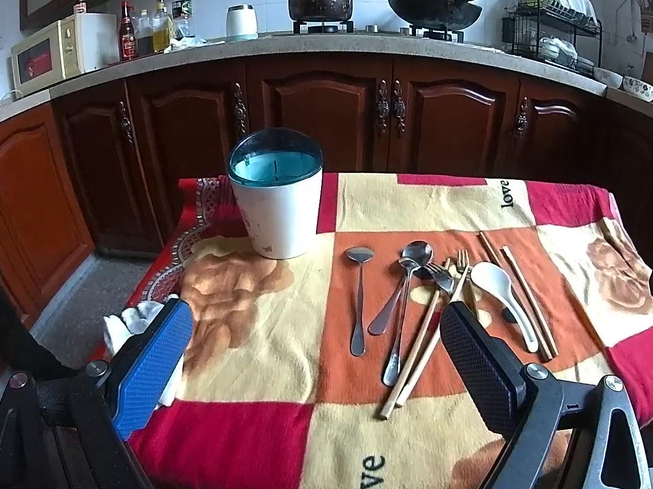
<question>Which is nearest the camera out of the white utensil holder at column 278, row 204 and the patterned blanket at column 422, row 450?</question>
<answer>patterned blanket</answer>
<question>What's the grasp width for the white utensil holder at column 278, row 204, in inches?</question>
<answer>4.3</answer>
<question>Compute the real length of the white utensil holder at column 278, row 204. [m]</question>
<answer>0.183</answer>
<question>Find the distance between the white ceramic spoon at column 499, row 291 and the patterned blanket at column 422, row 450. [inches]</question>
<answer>8.9</answer>
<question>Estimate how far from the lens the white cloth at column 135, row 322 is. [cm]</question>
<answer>30.9</answer>
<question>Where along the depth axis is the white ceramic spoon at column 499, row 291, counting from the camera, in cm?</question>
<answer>33.9</answer>
